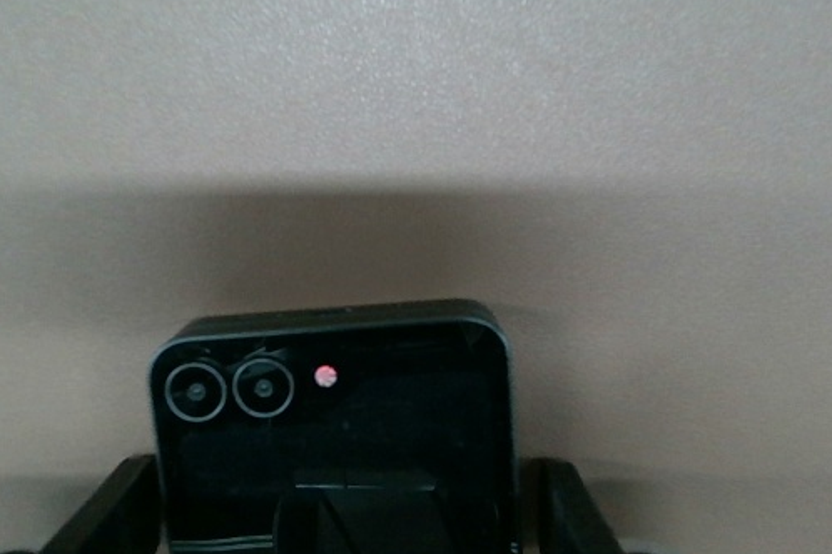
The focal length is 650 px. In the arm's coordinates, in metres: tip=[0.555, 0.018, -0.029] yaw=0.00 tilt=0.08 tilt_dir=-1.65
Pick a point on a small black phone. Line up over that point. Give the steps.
Small black phone: pixel (338, 444)
Going straight down, the gripper lands at: (350, 477)
Offset right in the picture ~ 0.001 m
Offset up in the picture ~ 0.027 m
Picture right, in the arm's axes = (cos(yaw), sin(yaw)) = (cos(0.00), sin(0.00)) = (1.000, 0.000)
Picture up, in the arm's axes = (-sin(yaw), cos(yaw)) = (0.000, 1.000)
Move = offset right * picture right + offset up * picture up = 0.001 * (1.000, 0.000) + 0.027 * (0.000, 1.000) = (0.001, 0.027) m
Target = tip + move = (0.555, 0.018) + (0.001, 0.027) = (0.556, 0.045) m
Length of the move = sqrt(0.001**2 + 0.027**2) = 0.027 m
Already lined up (within 0.02 m)? 0.027 >= 0.02, so no
